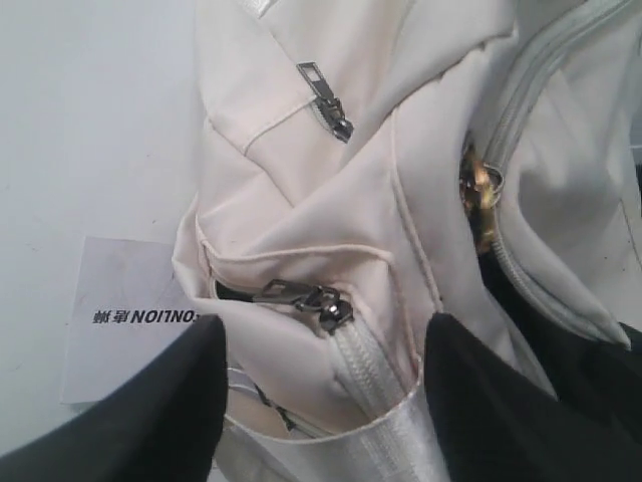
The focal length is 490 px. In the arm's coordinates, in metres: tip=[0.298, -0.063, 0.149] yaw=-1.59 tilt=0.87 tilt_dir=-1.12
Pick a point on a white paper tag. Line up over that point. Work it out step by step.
White paper tag: pixel (132, 308)
Going straight down, the gripper lands at: (99, 292)
Gap right in the image ≈ 0.014 m
Gap up in the image ≈ -0.009 m
Image right, in the arm's axes = (cos(yaw), sin(yaw)) = (cos(-1.59), sin(-1.59)) = (-0.019, -1.000)
Image up, in the arm's axes = (-sin(yaw), cos(yaw)) = (1.000, -0.019)
Move = gap right · image right + gap up · image up = 0.014 · (-0.019, -1.000) + (-0.009) · (1.000, -0.019) = (-0.009, -0.014) m
Target = tip + move = (0.298, -0.063) + (-0.009, -0.014) = (0.289, -0.077) m
Length of the move = √((-0.009)² + (-0.014)²) = 0.017 m
Lined up before the move (within 0.02 m)? 0.017 < 0.02, so yes
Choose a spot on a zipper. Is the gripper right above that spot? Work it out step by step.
Zipper: pixel (328, 109)
Going straight down, the gripper lands at: (99, 292)
Gap right in the image ≈ 0.073 m
Gap up in the image ≈ 0.078 m
Image right, in the arm's axes = (cos(yaw), sin(yaw)) = (cos(-1.59), sin(-1.59)) = (-0.019, -1.000)
Image up, in the arm's axes = (-sin(yaw), cos(yaw)) = (1.000, -0.019)
Move = gap right · image right + gap up · image up = 0.073 · (-0.019, -1.000) + 0.078 · (1.000, -0.019) = (0.077, -0.074) m
Target = tip + move = (0.298, -0.063) + (0.077, -0.074) = (0.375, -0.137) m
Length of the move = √(0.077² + (-0.074)²) = 0.107 m
Lined up (within 0.02 m)? 0.107 ≥ 0.02, so no
